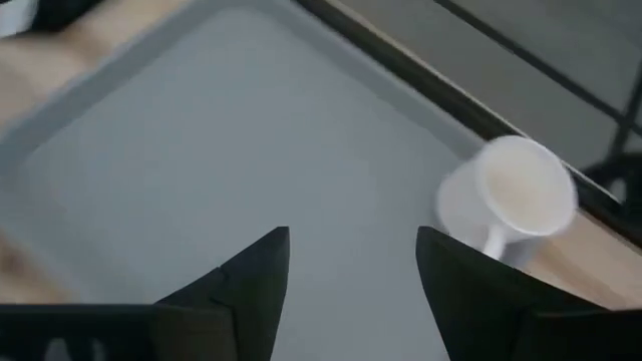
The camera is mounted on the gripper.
The image puts the point at (275, 85) at a depth of 36.6 cm.
Seen from the camera, the point at (571, 91) lies at a depth of 174.1 cm.
The image puts the point at (466, 291) at a depth of 7.5 cm.
Relative to the camera, the point at (242, 170) sits at a depth of 32.5 cm.
The z-distance from the camera to the point at (267, 69) is 37.2 cm.
In the real scene, the point at (477, 65) and the point at (242, 170) are separated by 173.2 cm, point to point.
